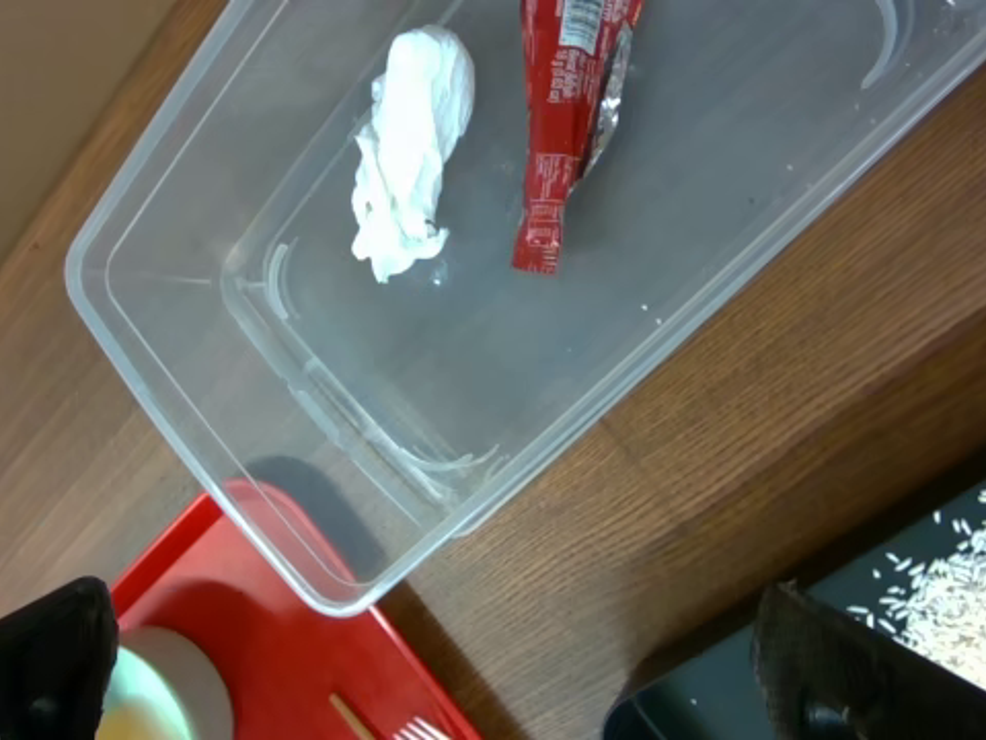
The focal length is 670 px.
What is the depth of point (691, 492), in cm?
28.8
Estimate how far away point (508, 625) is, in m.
0.323
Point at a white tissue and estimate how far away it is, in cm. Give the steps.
Pixel: (424, 91)
Edge pixels: (359, 144), (445, 161)
Apparent size = √((445 − 359)² + (161 − 144)²) = 88 px
True size ≈ 3.9 cm
Depth = focal length × true size / apparent size = 670 × 3.9 / 88 = 29.7 cm
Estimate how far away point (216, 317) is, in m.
0.343
